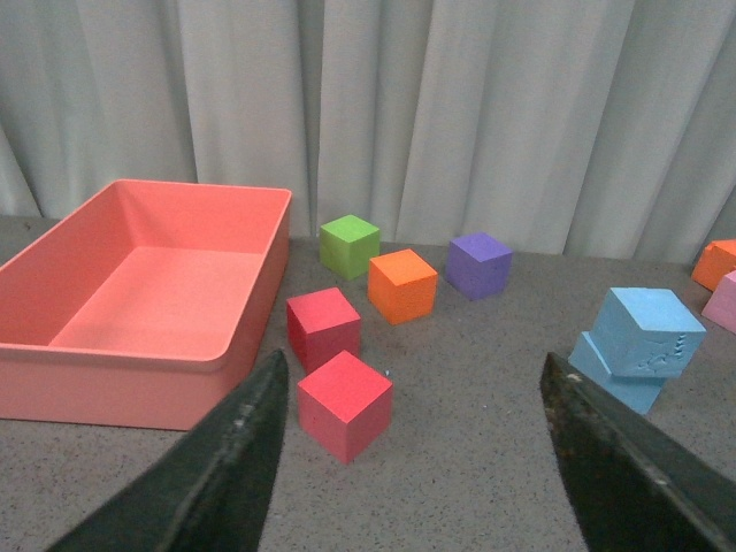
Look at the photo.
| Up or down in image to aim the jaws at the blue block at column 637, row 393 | down |
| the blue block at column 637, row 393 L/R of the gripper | right |
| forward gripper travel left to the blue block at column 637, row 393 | 24.7 cm |
